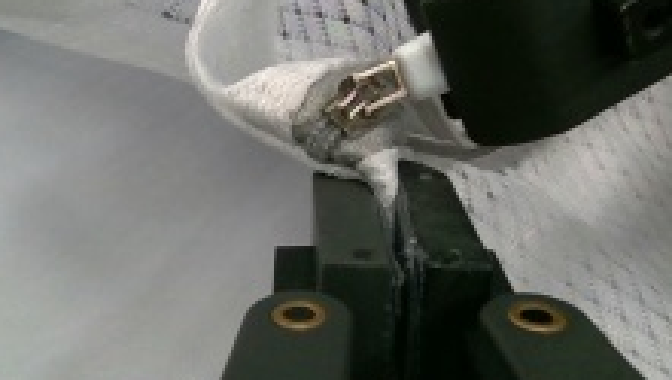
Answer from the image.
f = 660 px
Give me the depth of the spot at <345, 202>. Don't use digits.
ten centimetres

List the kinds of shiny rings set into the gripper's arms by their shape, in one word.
Round

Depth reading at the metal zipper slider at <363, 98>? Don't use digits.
ten centimetres

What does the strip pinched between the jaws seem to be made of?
It seems to be made of white woven fabric.

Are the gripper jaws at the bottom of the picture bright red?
No, they're black.

